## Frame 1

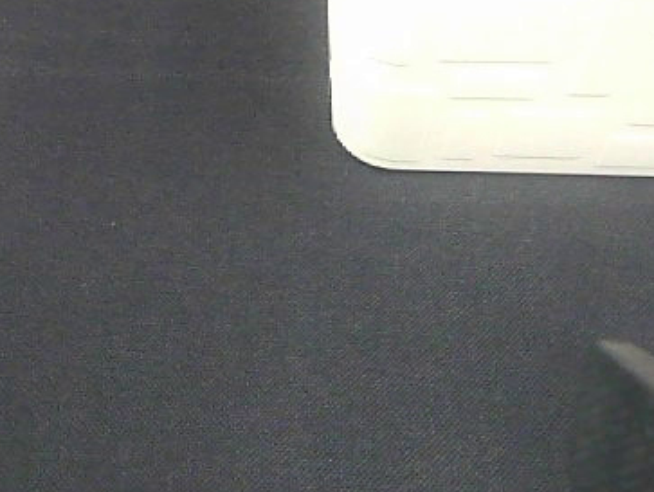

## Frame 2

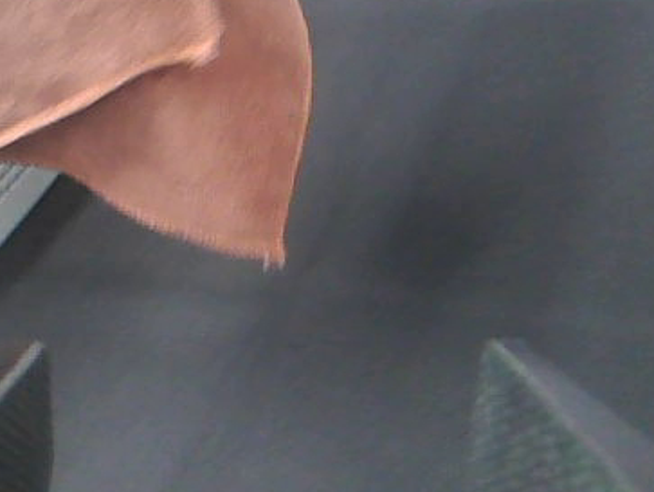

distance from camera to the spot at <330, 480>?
Along the camera's viewing axis, the spot at <330, 480> is 12.0 inches out.

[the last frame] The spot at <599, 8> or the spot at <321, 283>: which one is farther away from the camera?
Of the spot at <599, 8> and the spot at <321, 283>, the one sitting further away is the spot at <599, 8>.

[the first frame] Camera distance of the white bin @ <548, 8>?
Seen from the camera, the white bin @ <548, 8> lies at a depth of 10.6 inches.

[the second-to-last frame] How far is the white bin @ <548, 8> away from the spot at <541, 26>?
As the crow flies, the white bin @ <548, 8> to the spot at <541, 26> is 0.3 inches.

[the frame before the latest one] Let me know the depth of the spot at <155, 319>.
The image puts the spot at <155, 319> at a depth of 12.8 inches.

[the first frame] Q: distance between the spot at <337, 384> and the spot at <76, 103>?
The segment joining the spot at <337, 384> and the spot at <76, 103> has a length of 6.6 inches.

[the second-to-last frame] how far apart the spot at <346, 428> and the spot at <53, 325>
The real-world distance between the spot at <346, 428> and the spot at <53, 325> is approximately 4.3 inches.

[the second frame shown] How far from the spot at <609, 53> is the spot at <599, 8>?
As the crow flies, the spot at <599, 8> to the spot at <609, 53> is 1.4 inches.

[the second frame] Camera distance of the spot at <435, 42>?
The depth of the spot at <435, 42> is 17.5 inches.

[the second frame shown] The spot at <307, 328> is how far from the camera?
From the lens, the spot at <307, 328> is about 13.7 inches away.

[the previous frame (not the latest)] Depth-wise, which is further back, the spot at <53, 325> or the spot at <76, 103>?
Checking the spot at <53, 325> against the spot at <76, 103>, the farther from the camera turns out to be the spot at <76, 103>.

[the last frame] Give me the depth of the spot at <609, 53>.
Seen from the camera, the spot at <609, 53> lies at a depth of 15.8 inches.

